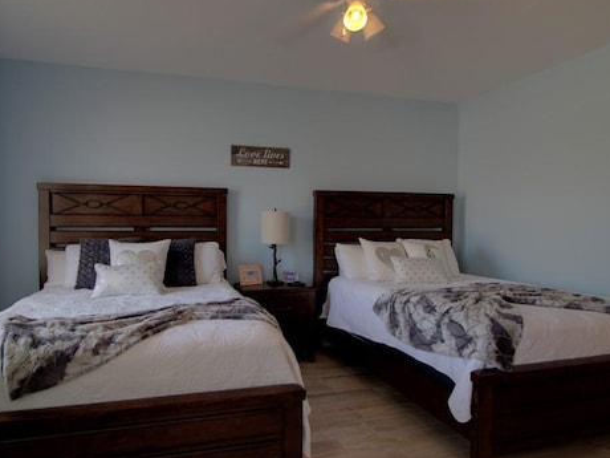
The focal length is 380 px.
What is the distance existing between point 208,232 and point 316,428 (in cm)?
190

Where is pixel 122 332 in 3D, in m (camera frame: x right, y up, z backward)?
(-0.74, -0.42, -1.46)

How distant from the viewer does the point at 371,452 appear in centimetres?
203

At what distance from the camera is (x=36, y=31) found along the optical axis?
2534 millimetres

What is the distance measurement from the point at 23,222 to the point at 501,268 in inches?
173

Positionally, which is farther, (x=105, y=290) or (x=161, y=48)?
(x=161, y=48)

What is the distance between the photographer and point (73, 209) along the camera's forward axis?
3.03 m

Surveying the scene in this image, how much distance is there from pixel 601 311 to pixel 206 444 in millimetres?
2219

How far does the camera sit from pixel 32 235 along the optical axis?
2.97m

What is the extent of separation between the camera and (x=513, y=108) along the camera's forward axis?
12.7 feet

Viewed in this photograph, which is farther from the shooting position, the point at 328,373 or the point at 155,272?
the point at 328,373

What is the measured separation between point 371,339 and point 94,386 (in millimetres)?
1937

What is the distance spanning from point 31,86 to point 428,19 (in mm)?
3051

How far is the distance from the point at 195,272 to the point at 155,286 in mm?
521

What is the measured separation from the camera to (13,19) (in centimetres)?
237

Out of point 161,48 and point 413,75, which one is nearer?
point 161,48

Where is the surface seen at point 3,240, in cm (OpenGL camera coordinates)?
(-247, -10, -289)

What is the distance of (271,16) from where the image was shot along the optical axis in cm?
247

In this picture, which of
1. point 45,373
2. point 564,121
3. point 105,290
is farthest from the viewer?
point 564,121

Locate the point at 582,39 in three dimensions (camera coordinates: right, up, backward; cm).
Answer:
(195, 134, -302)

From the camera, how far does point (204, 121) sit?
3.47 metres

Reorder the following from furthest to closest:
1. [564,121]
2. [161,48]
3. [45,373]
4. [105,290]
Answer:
[564,121], [161,48], [105,290], [45,373]

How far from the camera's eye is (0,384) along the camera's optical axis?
1.23 m
